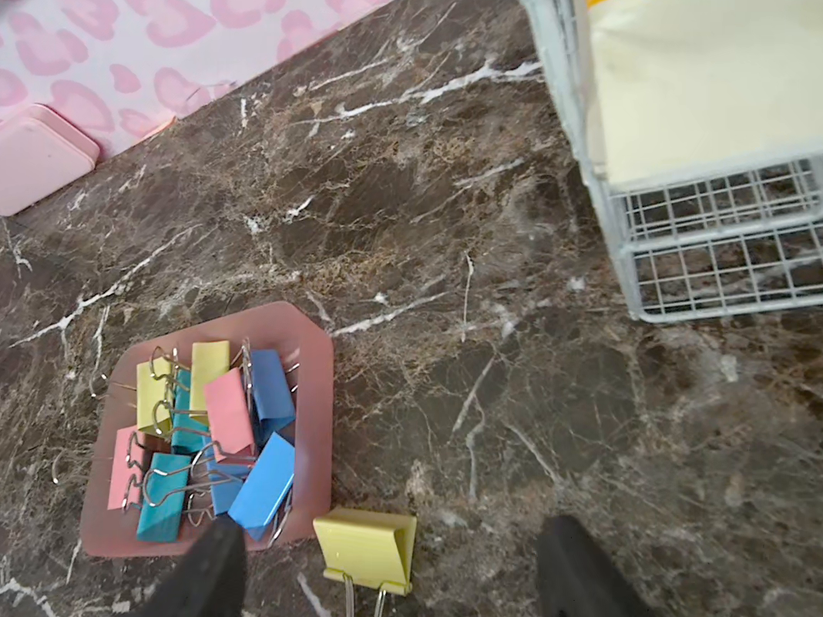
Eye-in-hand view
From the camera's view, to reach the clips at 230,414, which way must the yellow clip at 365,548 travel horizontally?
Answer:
Left.
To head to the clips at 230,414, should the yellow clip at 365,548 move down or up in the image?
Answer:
Up.
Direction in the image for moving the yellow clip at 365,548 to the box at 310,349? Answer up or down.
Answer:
Up.
